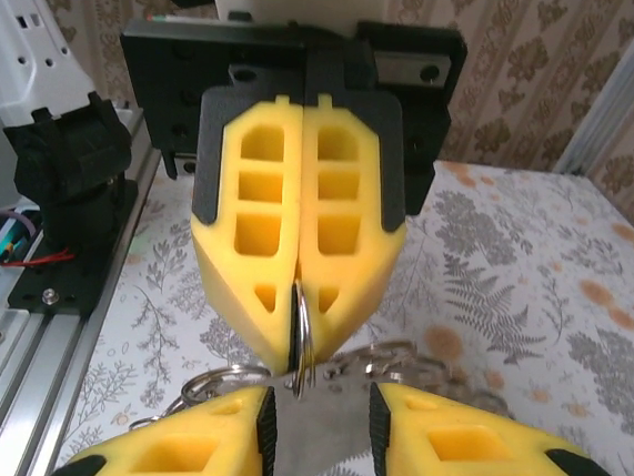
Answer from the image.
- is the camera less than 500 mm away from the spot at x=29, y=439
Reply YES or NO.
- YES
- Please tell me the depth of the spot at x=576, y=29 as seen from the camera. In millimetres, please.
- Estimated at 664 mm.
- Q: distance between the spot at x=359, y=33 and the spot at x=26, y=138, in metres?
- Around 0.313 m, point to point.
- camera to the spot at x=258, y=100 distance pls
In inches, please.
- The spot at x=258, y=100 sits about 4.5 in away.
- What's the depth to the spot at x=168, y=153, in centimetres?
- 15.1 cm, roughly.
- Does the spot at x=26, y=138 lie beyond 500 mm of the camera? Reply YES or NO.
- NO
